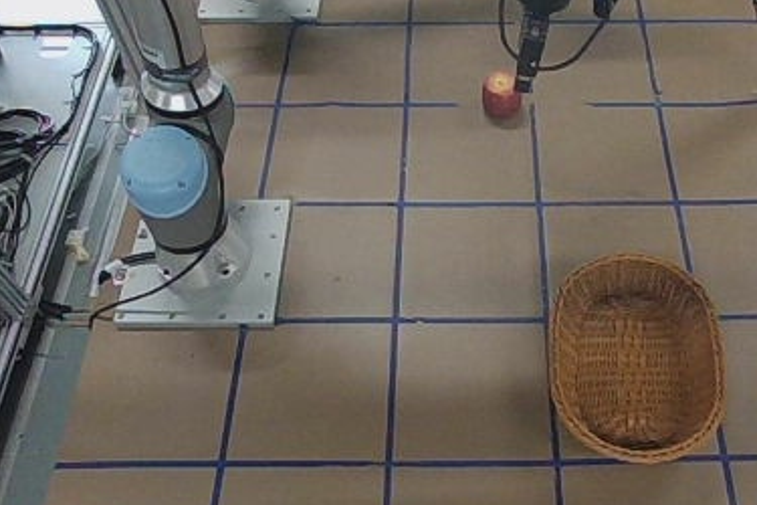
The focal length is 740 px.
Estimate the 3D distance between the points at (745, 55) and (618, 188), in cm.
45.4
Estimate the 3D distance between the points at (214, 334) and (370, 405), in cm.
28.1
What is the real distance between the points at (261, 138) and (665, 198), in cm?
74.3
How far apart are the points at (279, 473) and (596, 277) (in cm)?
56.0
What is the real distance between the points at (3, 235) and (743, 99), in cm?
191.3
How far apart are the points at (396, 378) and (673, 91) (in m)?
0.81
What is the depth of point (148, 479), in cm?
105.4
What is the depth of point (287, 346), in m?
1.16
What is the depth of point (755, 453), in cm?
106.2
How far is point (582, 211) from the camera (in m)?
1.29
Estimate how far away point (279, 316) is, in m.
1.19
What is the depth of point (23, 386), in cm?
203.1
